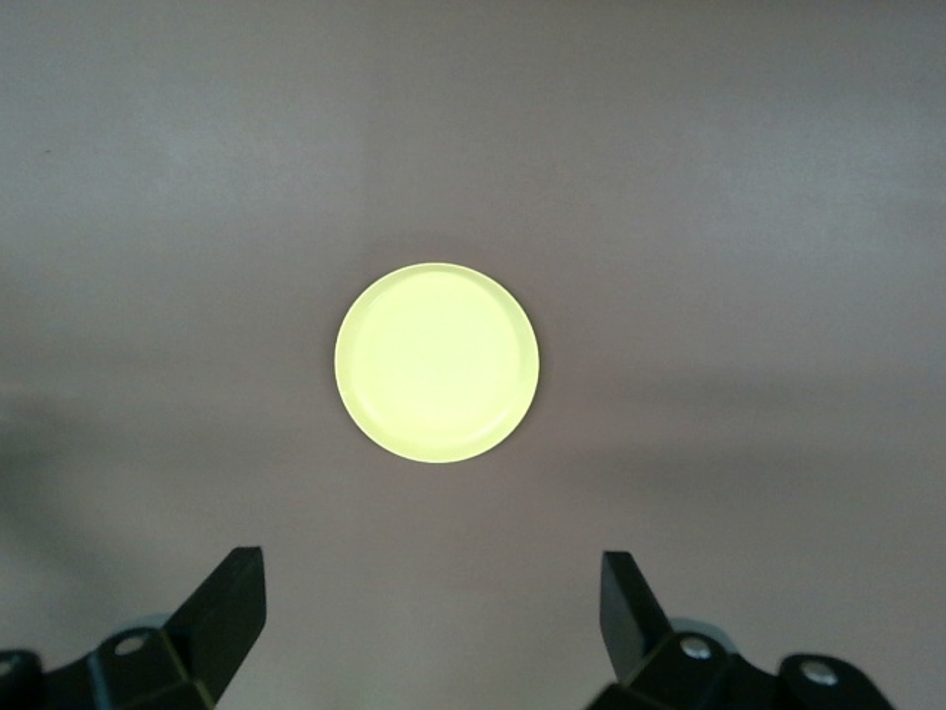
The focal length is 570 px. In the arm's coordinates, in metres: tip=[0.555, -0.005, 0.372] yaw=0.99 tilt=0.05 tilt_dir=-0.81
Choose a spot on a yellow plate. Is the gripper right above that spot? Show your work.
Yellow plate: pixel (438, 364)
Where the gripper would land: (465, 356)
Error right in the picture: about -0.026 m
Error up in the picture: about -0.008 m
Picture right, in the arm's axes = (cos(yaw), sin(yaw)) = (cos(0.99), sin(0.99)) = (0.549, 0.836)
Picture up, in the arm's axes = (-sin(yaw), cos(yaw)) = (-0.836, 0.549)
Move = error right * picture right + error up * picture up = -0.026 * (0.549, 0.836) + (-0.008) * (-0.836, 0.549) = (-0.008, -0.026) m
New position = tip + move = (0.555, -0.005) + (-0.008, -0.026) = (0.547, -0.031) m
Distance to move = sqrt((-0.008)^2 + (-0.026)^2) = 0.027 m
Lined up (within 0.02 m)? 0.027 >= 0.02, so no
